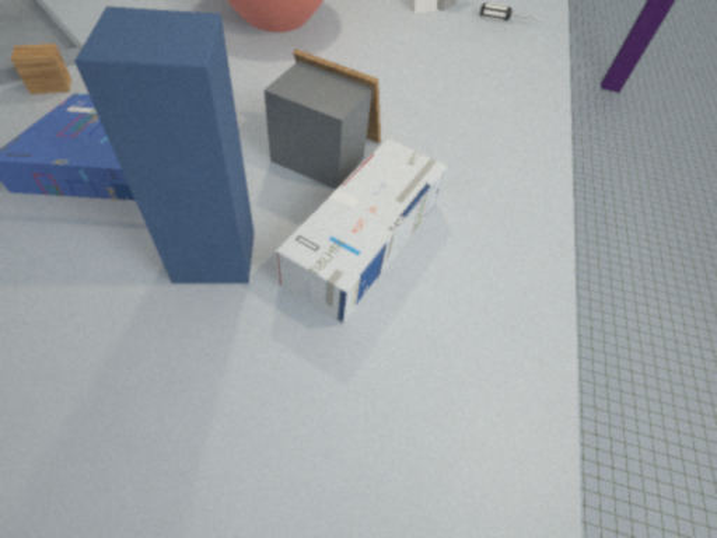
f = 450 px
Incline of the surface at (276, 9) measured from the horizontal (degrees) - 60 deg
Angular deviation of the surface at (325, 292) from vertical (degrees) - 0 deg
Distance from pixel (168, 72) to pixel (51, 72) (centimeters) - 38.4 centimeters
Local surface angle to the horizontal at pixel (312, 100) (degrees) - 1 deg
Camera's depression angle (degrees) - 54 deg
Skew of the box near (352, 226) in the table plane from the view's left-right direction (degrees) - 58 deg
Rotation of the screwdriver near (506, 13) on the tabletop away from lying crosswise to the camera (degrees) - 9 deg
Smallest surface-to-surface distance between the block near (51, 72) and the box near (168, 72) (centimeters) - 26.8 centimeters
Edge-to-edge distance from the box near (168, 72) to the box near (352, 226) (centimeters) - 2.6 centimeters
